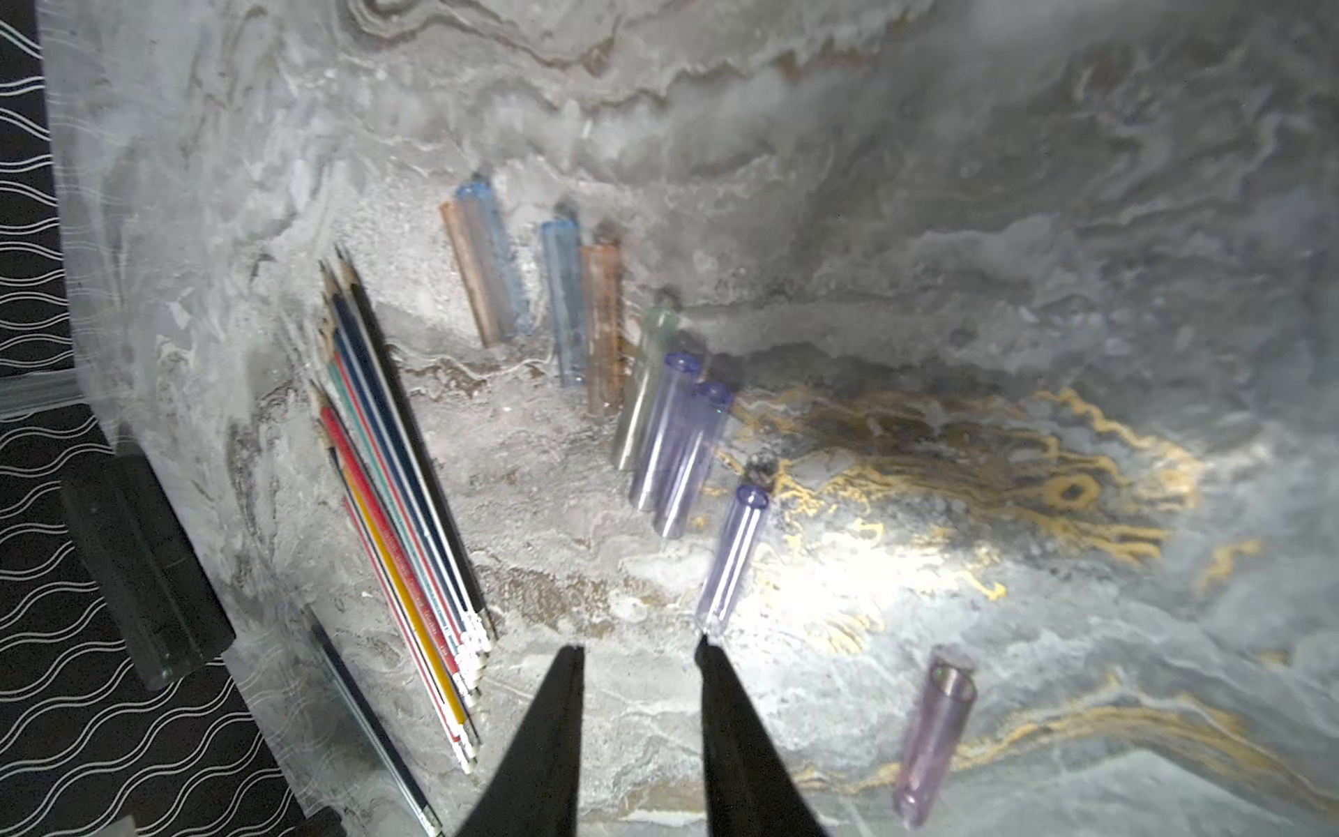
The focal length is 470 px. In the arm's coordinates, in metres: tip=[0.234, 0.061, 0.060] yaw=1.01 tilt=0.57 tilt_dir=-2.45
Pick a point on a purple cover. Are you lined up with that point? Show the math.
Purple cover: pixel (731, 559)
Spot straight below the gripper: (745, 545)
Offset right in the picture ≈ -0.005 m
Offset up in the picture ≈ -0.005 m
Picture right, in the arm's axes = (cos(yaw), sin(yaw)) = (cos(1.01), sin(1.01)) = (0.532, 0.847)
Picture up, in the arm's axes = (-sin(yaw), cos(yaw)) = (-0.847, 0.532)
Move = offset right × picture right + offset up × picture up = -0.005 × (0.532, 0.847) + (-0.005) × (-0.847, 0.532) = (0.002, -0.007) m
New position = tip + move = (0.234, 0.061) + (0.002, -0.007) = (0.236, 0.054) m
Distance to move = √(0.002² + (-0.007)²) = 0.007 m
Lined up (within 0.02 m)? 0.007 < 0.02, so yes
